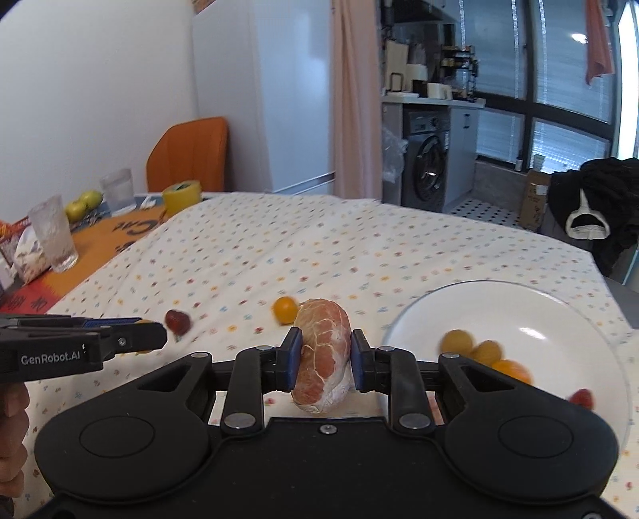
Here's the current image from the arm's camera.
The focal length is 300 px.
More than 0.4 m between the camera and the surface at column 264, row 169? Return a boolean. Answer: true
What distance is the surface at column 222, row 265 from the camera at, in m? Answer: 0.362 m
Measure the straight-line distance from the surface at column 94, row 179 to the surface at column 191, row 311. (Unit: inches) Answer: 45.2 in
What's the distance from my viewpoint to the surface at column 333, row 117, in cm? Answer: 110.5 cm
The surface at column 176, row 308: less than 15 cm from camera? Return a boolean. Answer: false
